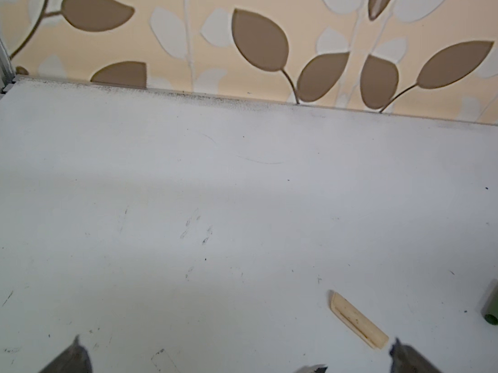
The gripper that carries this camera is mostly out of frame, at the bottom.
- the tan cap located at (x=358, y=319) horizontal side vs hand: right
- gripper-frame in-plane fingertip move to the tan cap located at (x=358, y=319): right: 112 mm and down: 140 mm
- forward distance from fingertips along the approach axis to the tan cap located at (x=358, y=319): 140 mm
